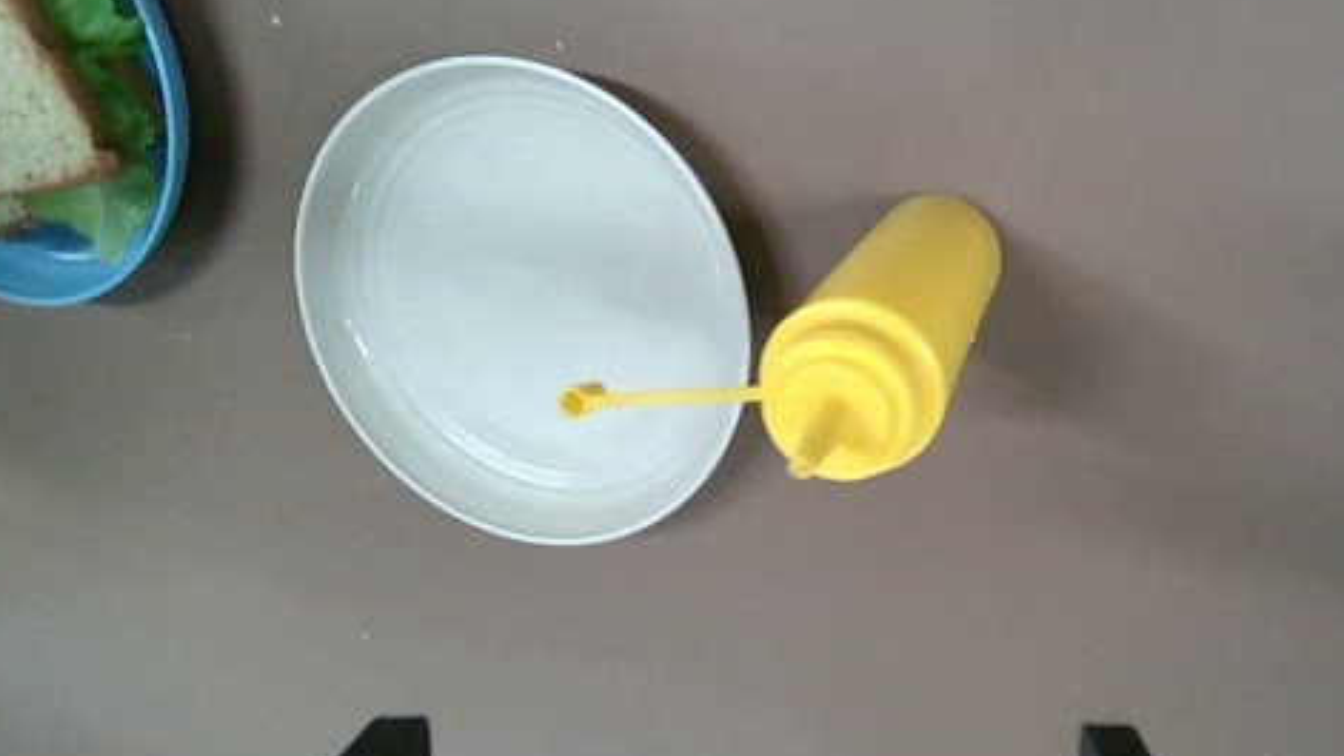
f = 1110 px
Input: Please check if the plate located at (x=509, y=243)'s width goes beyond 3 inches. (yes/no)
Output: Yes.
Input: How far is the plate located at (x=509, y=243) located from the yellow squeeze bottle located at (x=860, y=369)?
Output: Estimated: 8.8 inches.
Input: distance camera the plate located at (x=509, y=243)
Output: It's about 17.4 inches away.
